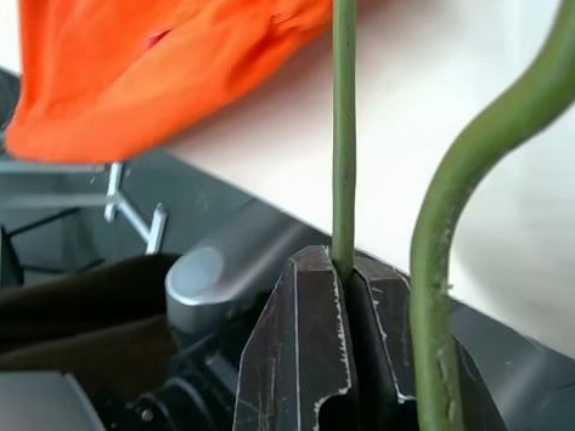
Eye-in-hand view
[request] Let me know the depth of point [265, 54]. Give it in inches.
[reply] About 6.6 inches from the camera.
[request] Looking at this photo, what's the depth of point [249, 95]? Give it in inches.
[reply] I'd say 7.5 inches.
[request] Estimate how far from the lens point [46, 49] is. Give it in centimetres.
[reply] Its depth is about 31.5 centimetres.
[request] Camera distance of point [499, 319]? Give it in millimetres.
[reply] Depth: 122 millimetres.
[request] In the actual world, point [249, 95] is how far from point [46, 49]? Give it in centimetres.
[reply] 19.7 centimetres or so.
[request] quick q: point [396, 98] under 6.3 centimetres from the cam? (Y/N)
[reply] N
